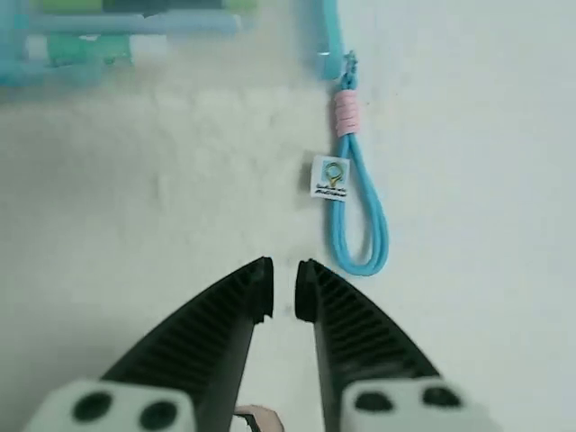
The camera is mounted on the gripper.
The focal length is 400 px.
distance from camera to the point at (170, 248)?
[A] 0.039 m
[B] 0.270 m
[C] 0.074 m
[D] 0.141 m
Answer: B
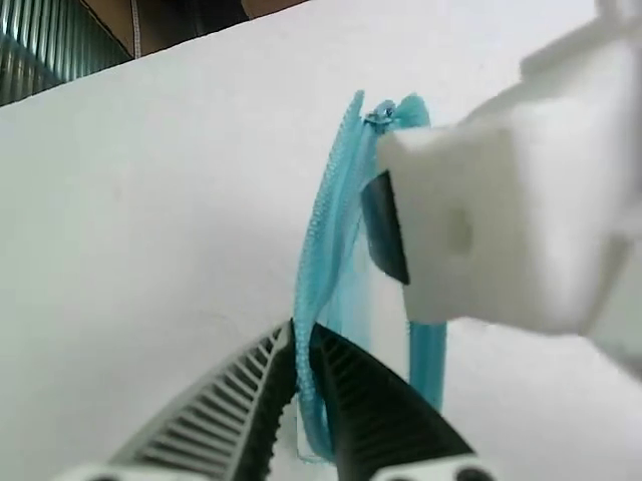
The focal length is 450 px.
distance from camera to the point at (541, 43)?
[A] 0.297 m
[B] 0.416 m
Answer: B
